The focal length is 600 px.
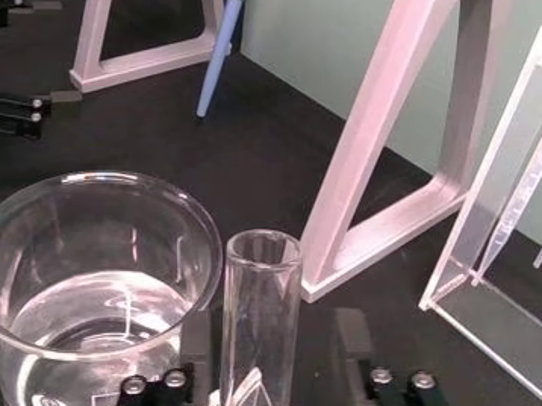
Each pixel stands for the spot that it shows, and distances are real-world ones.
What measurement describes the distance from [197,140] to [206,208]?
8.2cm

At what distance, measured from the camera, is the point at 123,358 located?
205 millimetres

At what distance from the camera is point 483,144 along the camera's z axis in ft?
2.613

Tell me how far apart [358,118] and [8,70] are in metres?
0.364

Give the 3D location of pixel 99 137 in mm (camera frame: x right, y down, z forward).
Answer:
(-140, -54, 476)

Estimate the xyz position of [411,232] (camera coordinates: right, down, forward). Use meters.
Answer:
(0.098, 0.020, 0.432)

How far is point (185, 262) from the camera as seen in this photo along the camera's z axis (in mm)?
267

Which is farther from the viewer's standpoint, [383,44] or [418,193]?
[418,193]

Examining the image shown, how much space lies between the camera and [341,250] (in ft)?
1.328

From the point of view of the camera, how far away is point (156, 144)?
48.1cm

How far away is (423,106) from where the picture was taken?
2.759ft

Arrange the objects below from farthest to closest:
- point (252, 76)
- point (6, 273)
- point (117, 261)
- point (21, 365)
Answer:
point (252, 76) > point (117, 261) > point (6, 273) > point (21, 365)

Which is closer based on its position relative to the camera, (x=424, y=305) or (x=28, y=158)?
(x=424, y=305)

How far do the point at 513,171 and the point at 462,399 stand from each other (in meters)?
0.130

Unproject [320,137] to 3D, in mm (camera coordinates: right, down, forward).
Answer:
(42, -58, 518)

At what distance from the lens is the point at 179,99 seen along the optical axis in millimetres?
533

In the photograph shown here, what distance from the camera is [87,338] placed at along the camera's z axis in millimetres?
284

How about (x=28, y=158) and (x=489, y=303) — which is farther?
(x=28, y=158)

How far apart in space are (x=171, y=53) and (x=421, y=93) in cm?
40.2

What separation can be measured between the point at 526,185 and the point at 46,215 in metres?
0.235

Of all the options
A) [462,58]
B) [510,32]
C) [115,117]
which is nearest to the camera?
[462,58]

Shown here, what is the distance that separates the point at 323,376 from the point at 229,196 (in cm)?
15.6

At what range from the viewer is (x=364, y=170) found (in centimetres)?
32.8
